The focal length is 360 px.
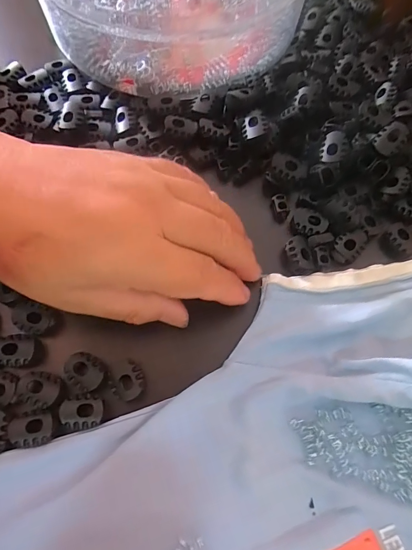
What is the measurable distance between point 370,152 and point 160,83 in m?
0.144

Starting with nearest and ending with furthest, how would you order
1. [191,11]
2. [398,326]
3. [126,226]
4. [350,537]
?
[126,226] → [350,537] → [398,326] → [191,11]

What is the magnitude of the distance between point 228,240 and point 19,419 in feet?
0.451

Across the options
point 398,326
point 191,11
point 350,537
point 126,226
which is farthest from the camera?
point 191,11

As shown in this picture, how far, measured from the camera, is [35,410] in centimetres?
18.2

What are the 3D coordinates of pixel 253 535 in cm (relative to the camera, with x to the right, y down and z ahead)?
(2.2, 12.2, 16.7)

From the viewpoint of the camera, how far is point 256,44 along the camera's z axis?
0.255 meters

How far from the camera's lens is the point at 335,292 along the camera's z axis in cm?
20.9

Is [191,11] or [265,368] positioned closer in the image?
[265,368]

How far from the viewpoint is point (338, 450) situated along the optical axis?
0.179m

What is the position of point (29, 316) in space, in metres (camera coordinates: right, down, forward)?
(-0.096, 0.022, 0.194)

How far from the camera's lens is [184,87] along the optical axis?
0.243 m

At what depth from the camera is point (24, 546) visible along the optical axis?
16.3 centimetres

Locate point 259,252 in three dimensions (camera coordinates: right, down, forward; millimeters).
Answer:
(36, -15, 238)

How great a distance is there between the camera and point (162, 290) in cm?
16.1

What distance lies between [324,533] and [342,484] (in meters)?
0.024

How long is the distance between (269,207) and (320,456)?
0.147 meters

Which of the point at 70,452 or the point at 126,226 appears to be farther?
the point at 70,452

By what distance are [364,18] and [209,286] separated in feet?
0.844

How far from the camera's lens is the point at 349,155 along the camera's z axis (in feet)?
0.718

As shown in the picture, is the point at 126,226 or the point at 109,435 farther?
the point at 109,435

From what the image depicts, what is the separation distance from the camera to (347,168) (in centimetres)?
22.2

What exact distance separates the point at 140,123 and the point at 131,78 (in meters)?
0.029
